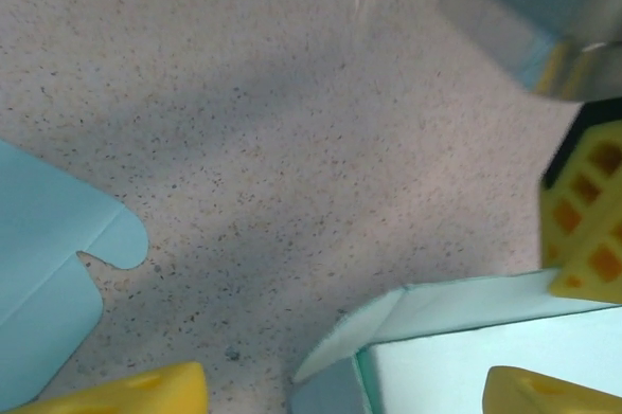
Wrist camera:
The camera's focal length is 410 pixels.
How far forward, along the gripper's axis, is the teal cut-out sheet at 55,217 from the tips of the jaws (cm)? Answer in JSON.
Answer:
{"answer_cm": 15.9}
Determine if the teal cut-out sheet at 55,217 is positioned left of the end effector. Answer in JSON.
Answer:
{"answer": true}
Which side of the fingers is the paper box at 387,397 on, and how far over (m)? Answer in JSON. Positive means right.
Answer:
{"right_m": 0.014}
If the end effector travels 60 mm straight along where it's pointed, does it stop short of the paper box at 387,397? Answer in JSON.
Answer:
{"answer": false}
